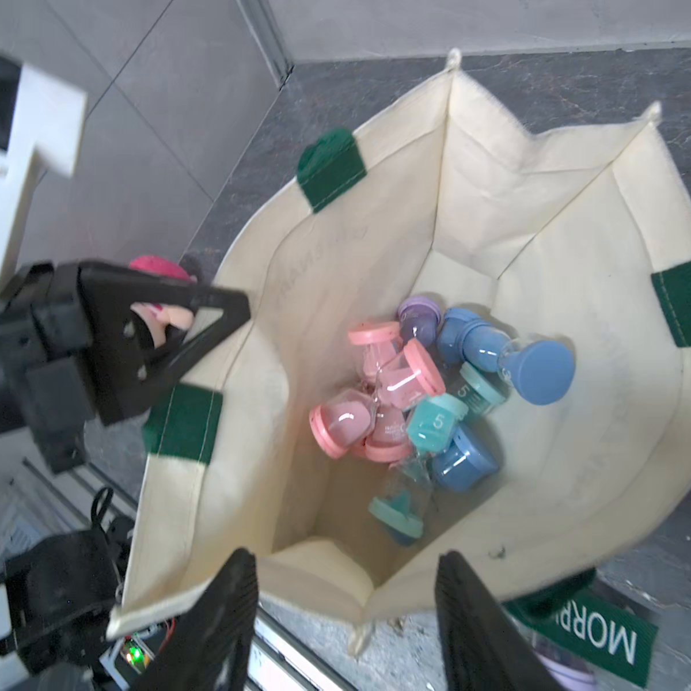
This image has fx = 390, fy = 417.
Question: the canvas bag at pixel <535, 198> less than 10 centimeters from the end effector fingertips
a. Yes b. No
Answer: b

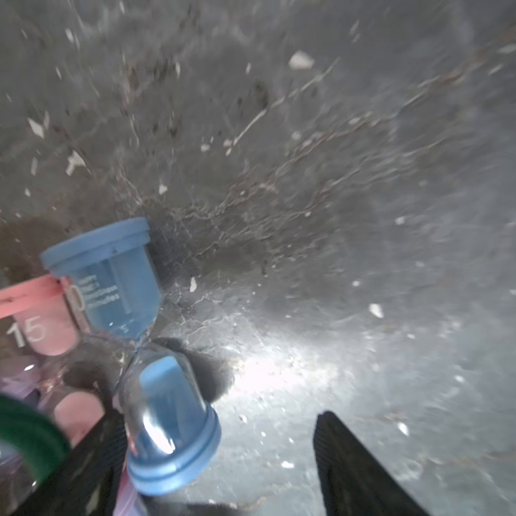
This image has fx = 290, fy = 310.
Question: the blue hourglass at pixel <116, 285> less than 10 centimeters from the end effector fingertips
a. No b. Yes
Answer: b

